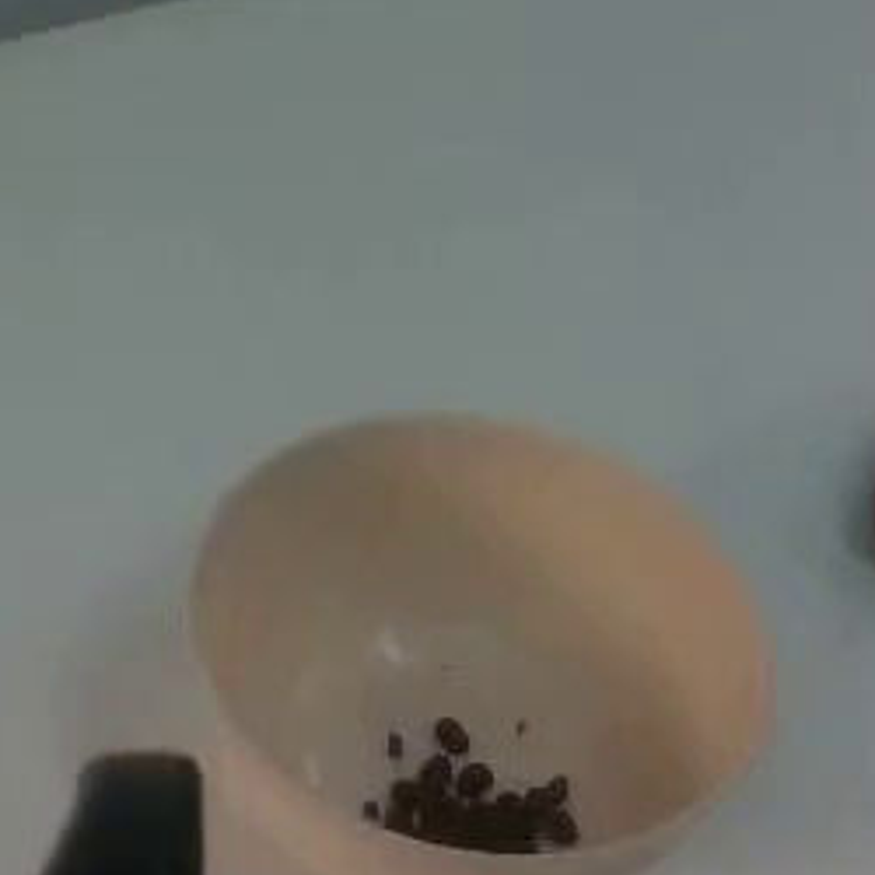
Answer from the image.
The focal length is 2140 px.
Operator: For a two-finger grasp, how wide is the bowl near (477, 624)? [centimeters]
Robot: That'd be about 14.2 cm.
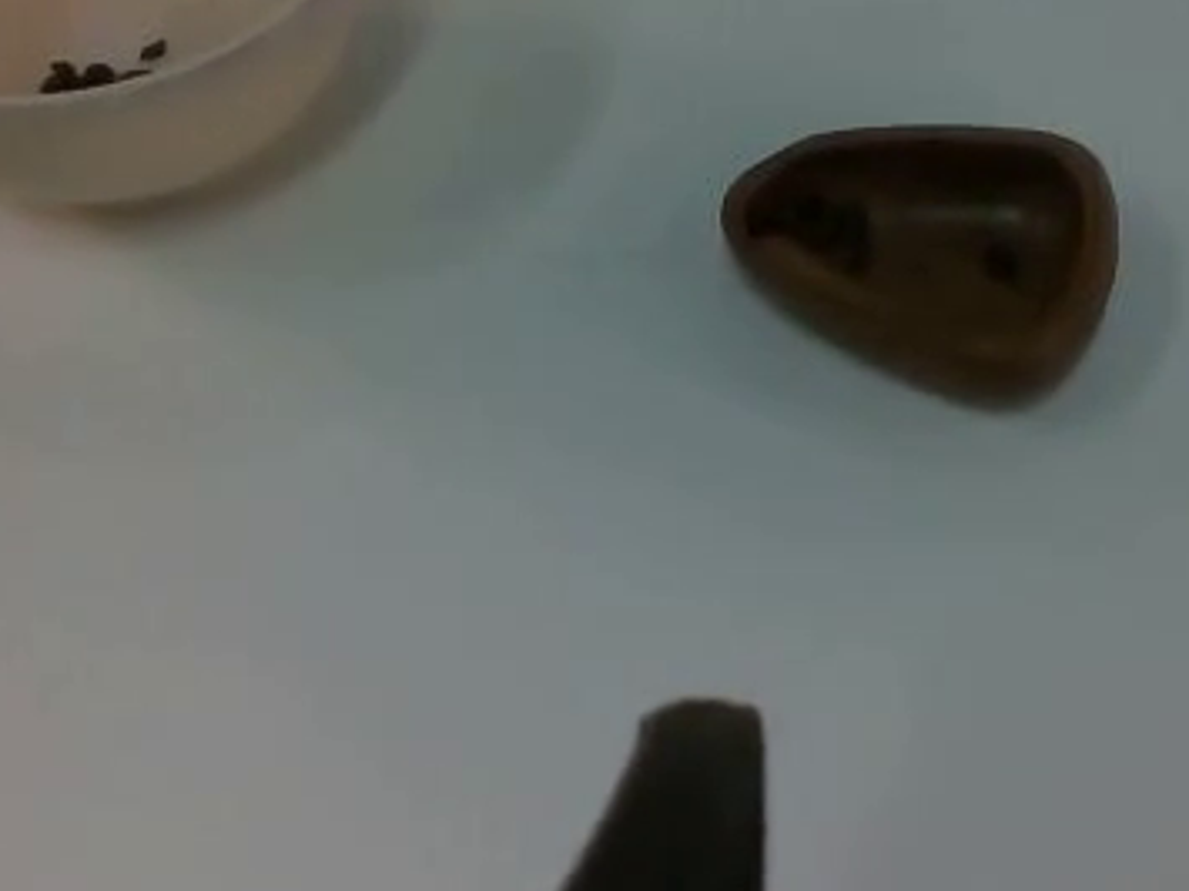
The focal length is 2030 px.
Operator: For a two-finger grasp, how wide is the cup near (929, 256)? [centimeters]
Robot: That'd be about 6.3 cm.
